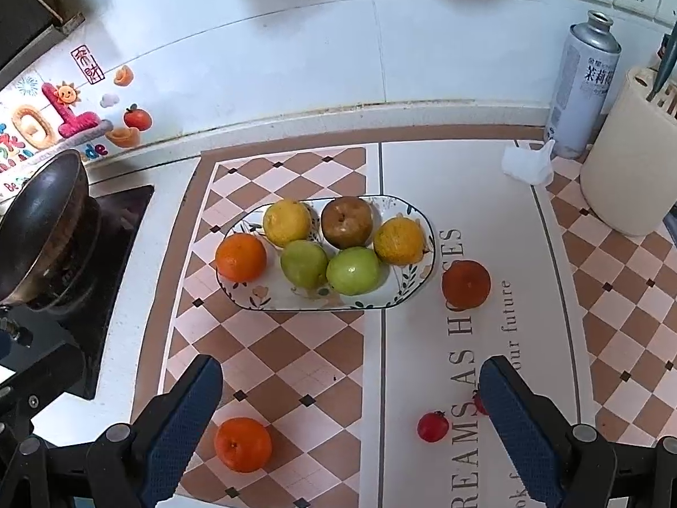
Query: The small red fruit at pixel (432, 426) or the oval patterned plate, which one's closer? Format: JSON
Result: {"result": "small red fruit"}
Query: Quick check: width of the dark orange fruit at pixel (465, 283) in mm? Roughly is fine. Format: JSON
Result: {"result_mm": 55}
